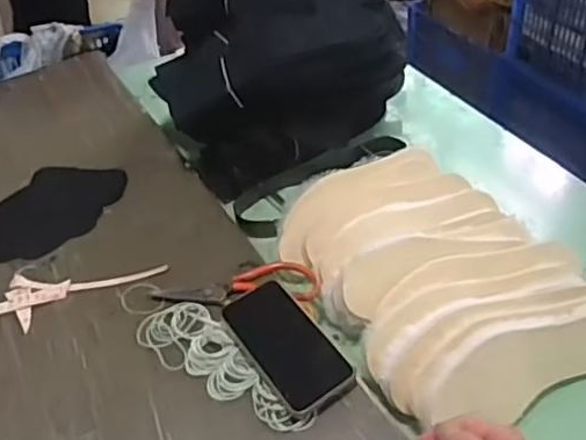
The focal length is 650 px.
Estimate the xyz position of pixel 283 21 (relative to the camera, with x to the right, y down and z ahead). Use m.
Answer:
(-0.011, -0.278, 0.895)

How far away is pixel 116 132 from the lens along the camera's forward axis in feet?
3.341

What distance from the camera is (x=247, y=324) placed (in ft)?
2.288

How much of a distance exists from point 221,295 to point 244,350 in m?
0.084

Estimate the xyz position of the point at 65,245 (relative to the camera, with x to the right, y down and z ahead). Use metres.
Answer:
(-0.287, 0.030, 0.862)

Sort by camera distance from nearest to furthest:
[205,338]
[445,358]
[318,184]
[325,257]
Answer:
[445,358]
[205,338]
[325,257]
[318,184]

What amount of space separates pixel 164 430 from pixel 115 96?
62.0 centimetres

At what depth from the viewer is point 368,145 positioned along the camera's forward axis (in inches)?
38.83

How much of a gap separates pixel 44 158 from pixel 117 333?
37.3cm

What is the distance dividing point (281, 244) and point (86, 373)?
0.873ft

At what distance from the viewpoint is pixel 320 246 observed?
2.643 ft

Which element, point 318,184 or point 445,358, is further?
point 318,184

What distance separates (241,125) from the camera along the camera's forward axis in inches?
36.60

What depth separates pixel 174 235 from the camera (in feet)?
2.782

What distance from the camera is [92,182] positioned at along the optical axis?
949 mm

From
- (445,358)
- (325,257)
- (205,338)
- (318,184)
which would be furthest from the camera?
(318,184)

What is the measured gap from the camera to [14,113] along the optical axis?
1.080m

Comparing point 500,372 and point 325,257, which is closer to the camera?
point 500,372

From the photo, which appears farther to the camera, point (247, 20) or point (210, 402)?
point (247, 20)

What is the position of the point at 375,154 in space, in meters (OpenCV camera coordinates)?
(0.125, -0.098, 0.955)

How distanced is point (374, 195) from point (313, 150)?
0.155 metres

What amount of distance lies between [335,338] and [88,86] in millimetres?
639

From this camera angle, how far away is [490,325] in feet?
2.192
